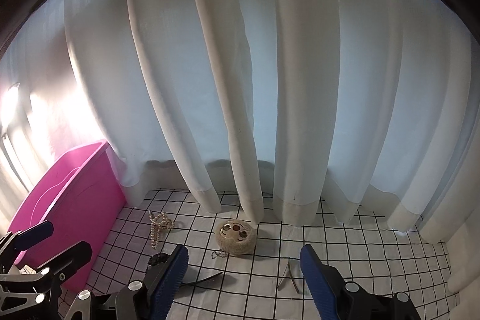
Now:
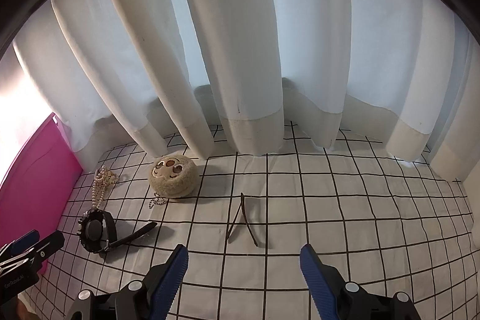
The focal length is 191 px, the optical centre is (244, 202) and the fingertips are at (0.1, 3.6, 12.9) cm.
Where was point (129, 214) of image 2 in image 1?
[191, 260]
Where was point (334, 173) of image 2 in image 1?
[349, 243]
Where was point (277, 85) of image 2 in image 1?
[323, 180]
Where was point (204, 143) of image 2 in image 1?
[260, 212]
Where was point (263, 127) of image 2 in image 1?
[307, 209]
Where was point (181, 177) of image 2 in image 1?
[247, 241]
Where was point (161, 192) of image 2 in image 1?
[228, 249]
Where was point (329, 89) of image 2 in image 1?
[358, 185]
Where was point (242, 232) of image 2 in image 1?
[287, 283]
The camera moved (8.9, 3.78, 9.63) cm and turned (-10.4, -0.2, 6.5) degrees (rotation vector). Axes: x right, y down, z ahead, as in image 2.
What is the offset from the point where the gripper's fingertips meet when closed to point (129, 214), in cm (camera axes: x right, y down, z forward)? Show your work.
Same point in image 1: (191, 260)
Lens distortion: too large to triangulate
Depth ≈ 25.5 cm
Right of the camera ≈ -17.6 cm
Down from the camera ≈ 1.8 cm
Offset = (right, down, depth) - fingertips = (-17.6, 1.8, 25.5) - (0.1, 3.6, 12.9) = (-17.7, -1.8, 12.6) cm
If I closed now, would that point be between the fingertips? no
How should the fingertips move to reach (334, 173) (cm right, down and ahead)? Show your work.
Same point in image 1: (349, 243)
Lens distortion: too large to triangulate
Depth ≈ 24.8 cm
Right of the camera ≈ 12.8 cm
Down from the camera ≈ -4.2 cm
Offset = (right, down, depth) - fingertips = (12.8, -4.2, 24.8) - (0.1, 3.6, 12.9) = (12.7, -7.8, 11.9) cm
If I closed now, would that point be between the fingertips? no
